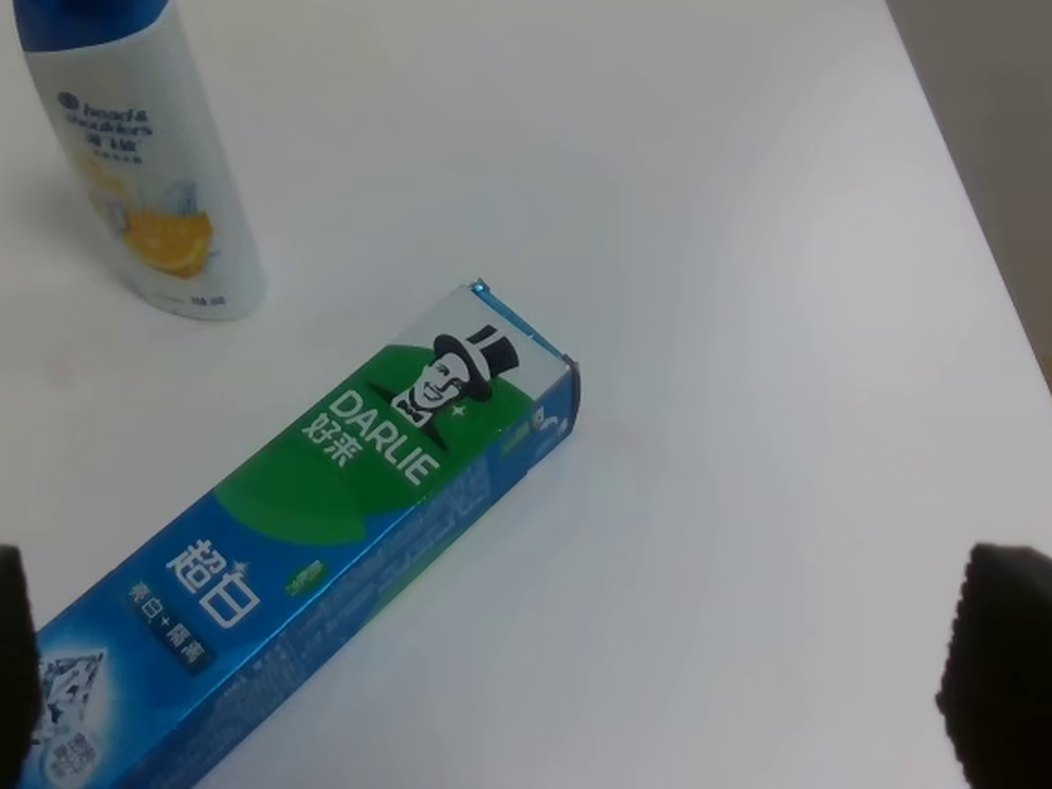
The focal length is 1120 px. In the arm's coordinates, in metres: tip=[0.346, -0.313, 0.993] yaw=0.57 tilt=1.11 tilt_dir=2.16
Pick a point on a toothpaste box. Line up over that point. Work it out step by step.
Toothpaste box: pixel (325, 531)
Where the gripper would land: below the image
Offset right in the image: about -0.053 m
Offset up in the image: about 0.141 m
Image right, in the arm's axes = (cos(yaw), sin(yaw)) = (cos(0.57), sin(0.57)) = (0.842, 0.540)
Image up, in the arm's axes = (-sin(yaw), cos(yaw)) = (-0.540, 0.842)
Move = offset right * image right + offset up * image up = -0.053 * (0.842, 0.540) + 0.141 * (-0.540, 0.842) = (-0.121, 0.090) m
Goal = tip + move = (0.346, -0.313) + (-0.121, 0.090) = (0.225, -0.223) m
Length of the move = sqrt((-0.121)^2 + 0.090^2) = 0.151 m
Lined up before the move (within 0.02 m)? 0.151 >= 0.02, so no
